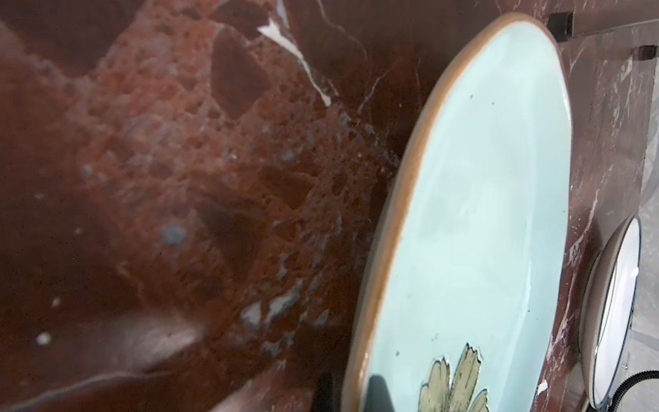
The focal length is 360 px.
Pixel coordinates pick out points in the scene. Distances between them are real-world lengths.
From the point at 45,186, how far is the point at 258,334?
5.8 cm

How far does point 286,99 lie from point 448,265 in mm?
95

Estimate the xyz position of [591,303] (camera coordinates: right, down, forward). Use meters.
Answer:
(0.256, 0.089, 0.333)

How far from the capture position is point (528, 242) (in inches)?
7.83

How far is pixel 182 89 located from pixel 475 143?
110 mm

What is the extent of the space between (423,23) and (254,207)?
0.284 feet

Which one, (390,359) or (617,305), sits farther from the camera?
(617,305)

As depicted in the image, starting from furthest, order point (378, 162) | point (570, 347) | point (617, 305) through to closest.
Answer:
1. point (617, 305)
2. point (570, 347)
3. point (378, 162)

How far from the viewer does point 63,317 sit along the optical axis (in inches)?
2.90

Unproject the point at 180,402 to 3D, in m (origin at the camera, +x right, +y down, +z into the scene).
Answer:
(-0.035, 0.043, 0.092)

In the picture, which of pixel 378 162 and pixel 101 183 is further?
pixel 378 162

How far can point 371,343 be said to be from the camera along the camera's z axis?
0.268 feet

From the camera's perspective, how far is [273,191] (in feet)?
0.322

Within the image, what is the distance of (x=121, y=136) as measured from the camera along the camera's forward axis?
7.4 centimetres

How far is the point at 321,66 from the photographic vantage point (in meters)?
0.101

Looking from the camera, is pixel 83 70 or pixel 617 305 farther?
pixel 617 305

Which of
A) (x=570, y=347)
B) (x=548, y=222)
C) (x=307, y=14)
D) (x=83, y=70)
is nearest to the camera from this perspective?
(x=83, y=70)

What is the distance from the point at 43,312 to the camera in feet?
0.235

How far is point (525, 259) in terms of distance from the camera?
202 millimetres

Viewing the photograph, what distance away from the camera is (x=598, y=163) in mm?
318

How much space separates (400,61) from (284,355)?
96 millimetres

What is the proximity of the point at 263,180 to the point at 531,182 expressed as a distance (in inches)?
5.98

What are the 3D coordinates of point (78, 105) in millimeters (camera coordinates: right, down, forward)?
(-45, -17, 69)
